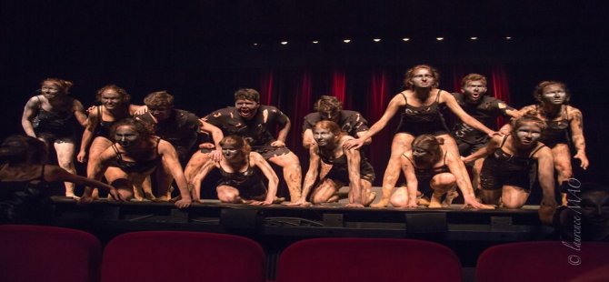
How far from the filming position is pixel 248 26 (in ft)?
14.8

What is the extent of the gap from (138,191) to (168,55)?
134cm

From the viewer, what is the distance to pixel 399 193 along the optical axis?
414cm

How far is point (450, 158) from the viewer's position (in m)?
3.92

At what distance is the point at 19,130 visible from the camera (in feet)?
12.4

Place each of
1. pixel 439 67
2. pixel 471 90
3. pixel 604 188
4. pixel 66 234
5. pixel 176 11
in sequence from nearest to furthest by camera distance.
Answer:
pixel 66 234 < pixel 604 188 < pixel 176 11 < pixel 471 90 < pixel 439 67

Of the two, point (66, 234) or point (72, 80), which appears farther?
point (72, 80)

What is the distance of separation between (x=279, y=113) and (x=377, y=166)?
181cm

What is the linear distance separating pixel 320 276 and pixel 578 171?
4.77m

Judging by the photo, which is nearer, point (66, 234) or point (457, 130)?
point (66, 234)

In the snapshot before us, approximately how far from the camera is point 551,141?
13.3 feet

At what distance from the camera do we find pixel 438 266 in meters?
1.25

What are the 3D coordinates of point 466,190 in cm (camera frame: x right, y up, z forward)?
(130, -40, 370)

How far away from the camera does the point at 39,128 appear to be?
4.38 metres

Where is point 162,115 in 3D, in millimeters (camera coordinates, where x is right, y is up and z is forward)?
(-1387, 244, 4508)

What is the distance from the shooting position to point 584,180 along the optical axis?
15.5ft

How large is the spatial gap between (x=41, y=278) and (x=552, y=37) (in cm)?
495

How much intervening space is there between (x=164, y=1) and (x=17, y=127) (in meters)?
1.62

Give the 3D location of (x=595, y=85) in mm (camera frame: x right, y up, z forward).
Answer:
(2806, 530, 4453)

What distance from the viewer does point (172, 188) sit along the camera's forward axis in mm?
4898

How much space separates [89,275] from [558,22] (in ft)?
14.9

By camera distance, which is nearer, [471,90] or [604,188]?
[604,188]

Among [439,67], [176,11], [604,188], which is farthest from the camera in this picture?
[439,67]
